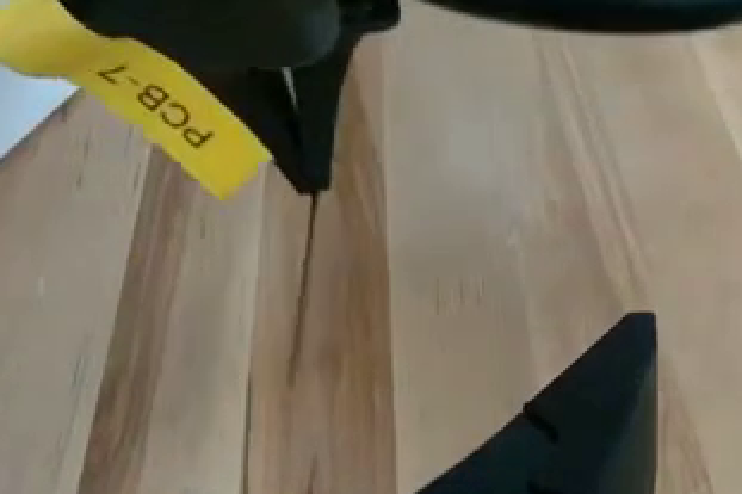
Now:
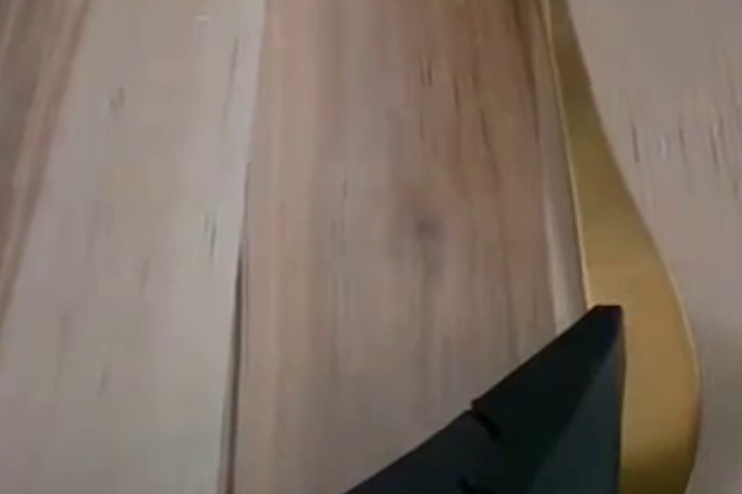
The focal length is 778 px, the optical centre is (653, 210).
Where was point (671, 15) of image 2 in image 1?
[462, 227]
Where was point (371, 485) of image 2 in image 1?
on the gripper
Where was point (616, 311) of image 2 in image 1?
on the gripper
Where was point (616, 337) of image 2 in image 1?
on the gripper
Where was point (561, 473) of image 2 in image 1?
on the gripper
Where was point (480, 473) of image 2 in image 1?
on the gripper
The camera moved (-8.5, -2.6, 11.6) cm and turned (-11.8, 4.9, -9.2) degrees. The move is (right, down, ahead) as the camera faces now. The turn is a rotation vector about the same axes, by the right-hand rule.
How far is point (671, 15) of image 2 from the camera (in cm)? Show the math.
Same point in image 1: (462, 227)
Lens distortion: small
With the camera's turn undone = (462, 227) rotated by (11.8, -4.9, 9.2) degrees = (398, 26)
Shift in x = 398 - 671 = -273 px
Pixels from centre = 398 - 653 = -255 px
Depth = (focal length · move right - pixels from centre · move ahead) / shift = (778 · (-8.5) - (-255) · 11.6) / (-273) = (-6613 - (-2958)) / (-273) = -3655 / (-273) = 13.4 cm
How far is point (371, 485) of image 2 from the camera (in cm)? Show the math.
Same point in image 1: it moves with the camera, so can't triangulate
Depth ≈ 6.1 cm
